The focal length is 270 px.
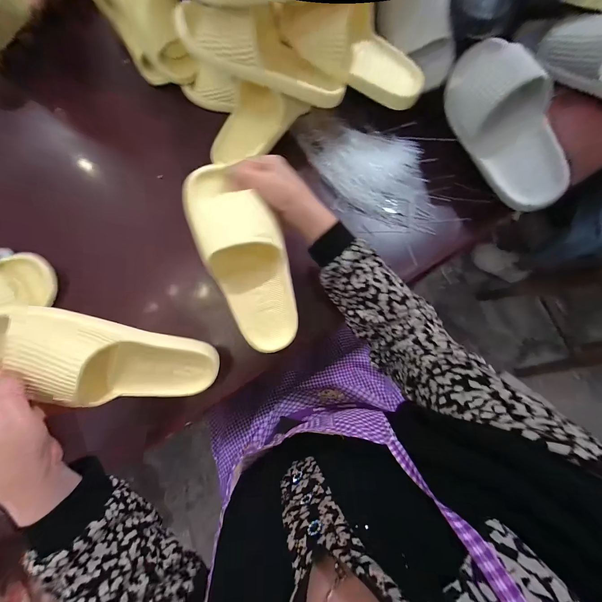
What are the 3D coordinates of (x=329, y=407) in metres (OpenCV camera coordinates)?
(0.053, 0.197, 0.492)

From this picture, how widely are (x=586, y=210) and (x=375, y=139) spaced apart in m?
0.88

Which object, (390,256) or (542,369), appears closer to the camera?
(390,256)

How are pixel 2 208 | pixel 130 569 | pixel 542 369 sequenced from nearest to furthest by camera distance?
pixel 130 569 → pixel 2 208 → pixel 542 369

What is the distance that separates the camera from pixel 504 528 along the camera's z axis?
0.15 metres

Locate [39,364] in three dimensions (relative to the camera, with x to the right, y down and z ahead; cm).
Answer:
(-26.3, 6.3, 26.8)

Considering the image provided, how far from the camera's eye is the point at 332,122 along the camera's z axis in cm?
51.0

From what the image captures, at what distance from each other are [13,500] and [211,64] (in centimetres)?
57.7

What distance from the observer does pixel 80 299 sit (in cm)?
88.1

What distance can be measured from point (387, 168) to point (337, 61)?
0.18 m

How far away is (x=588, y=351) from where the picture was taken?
40.65 inches

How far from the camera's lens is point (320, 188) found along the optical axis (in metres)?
0.47

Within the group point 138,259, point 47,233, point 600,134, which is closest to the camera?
point 600,134

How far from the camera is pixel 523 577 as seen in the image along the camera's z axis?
5.25 inches

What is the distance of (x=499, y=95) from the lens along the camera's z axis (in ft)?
1.24

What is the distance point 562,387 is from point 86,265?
1.97 meters

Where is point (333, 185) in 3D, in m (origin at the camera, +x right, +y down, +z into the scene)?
(0.059, -0.207, 0.477)

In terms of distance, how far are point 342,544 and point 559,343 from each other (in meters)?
1.41

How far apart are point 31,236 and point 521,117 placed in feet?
3.68

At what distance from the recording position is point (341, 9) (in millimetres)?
374

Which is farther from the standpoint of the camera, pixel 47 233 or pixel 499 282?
pixel 499 282

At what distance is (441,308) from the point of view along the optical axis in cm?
141.7

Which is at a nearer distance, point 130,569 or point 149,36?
point 130,569
